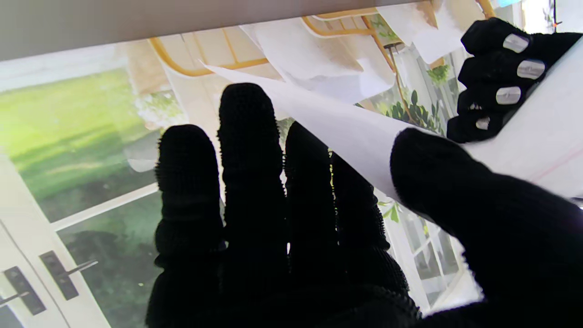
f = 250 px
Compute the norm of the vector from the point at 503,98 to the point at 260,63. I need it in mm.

~385 mm

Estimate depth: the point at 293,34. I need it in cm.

51.2 cm.

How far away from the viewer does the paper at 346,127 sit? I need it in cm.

10.3 cm or so.

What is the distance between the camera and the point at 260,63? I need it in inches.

Looks like 18.5 in.

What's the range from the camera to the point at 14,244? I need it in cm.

31.4 cm or so.

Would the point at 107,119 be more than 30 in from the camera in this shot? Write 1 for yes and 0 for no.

0

